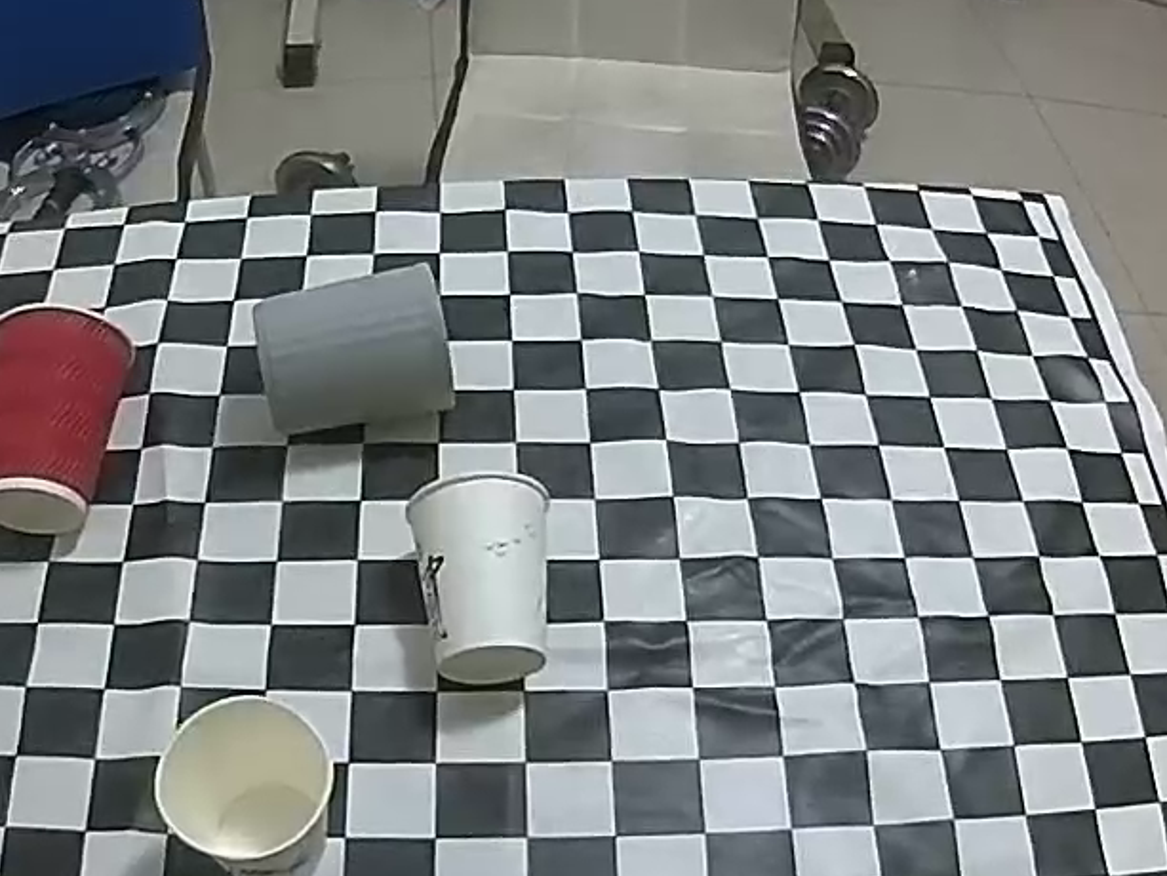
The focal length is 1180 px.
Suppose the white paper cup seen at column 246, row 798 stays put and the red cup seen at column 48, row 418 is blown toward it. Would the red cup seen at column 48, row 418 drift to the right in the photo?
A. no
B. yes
B

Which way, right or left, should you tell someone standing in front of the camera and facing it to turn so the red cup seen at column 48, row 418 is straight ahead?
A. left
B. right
B

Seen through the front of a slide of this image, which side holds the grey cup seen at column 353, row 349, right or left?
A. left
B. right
A

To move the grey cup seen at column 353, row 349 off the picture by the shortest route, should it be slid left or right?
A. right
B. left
B

